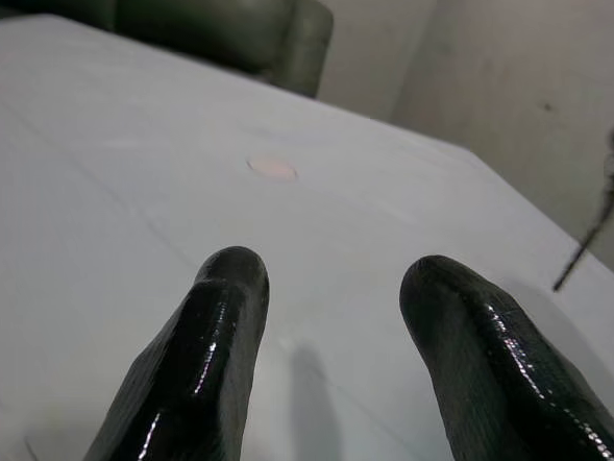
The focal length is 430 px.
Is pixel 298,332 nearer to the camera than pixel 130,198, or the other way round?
Pixel 298,332
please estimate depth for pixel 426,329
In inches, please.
3.6 inches
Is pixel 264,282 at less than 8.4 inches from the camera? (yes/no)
Yes
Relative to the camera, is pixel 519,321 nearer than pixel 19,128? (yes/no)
Yes
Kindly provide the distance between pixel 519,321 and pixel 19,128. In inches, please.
15.8 inches
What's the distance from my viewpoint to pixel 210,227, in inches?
11.9 inches
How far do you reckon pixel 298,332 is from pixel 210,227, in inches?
4.3 inches
